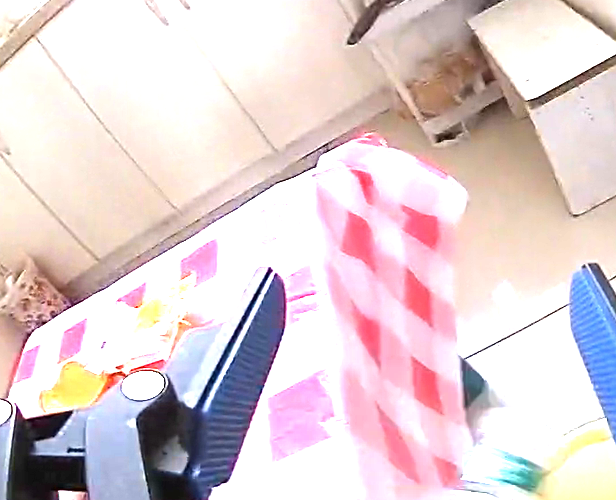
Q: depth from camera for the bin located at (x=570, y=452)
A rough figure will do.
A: 16 inches
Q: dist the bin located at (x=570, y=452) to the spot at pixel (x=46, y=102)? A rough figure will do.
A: 59 inches
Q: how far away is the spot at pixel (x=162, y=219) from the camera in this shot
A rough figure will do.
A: 66 inches
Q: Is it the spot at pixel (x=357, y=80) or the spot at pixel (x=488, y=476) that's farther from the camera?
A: the spot at pixel (x=357, y=80)
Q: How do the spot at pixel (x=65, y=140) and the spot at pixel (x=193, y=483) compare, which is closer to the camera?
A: the spot at pixel (x=193, y=483)
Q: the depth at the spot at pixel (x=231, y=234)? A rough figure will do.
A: 23 inches
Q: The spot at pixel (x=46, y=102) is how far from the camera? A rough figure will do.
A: 55 inches
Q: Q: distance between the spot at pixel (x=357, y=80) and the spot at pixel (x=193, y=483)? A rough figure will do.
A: 55 inches
